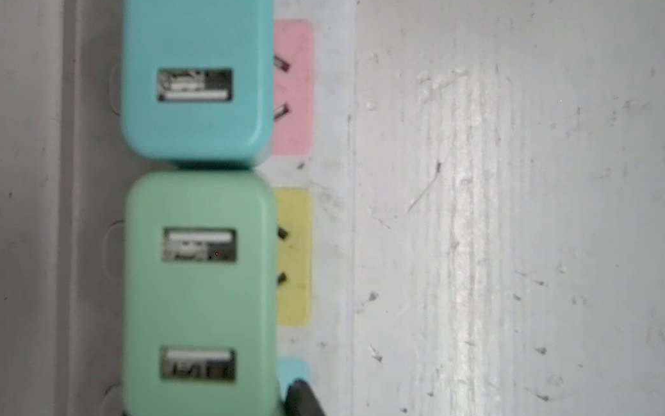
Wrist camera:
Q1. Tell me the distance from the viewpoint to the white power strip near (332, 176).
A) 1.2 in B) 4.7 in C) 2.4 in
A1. B

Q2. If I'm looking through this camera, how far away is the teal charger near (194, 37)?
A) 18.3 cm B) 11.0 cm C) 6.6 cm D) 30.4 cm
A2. C

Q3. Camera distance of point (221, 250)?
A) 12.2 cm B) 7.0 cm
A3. B

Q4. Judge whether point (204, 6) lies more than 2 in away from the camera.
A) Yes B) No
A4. A

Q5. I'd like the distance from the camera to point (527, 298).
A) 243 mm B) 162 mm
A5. B

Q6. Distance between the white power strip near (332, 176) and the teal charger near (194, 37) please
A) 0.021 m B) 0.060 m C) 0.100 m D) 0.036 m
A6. B

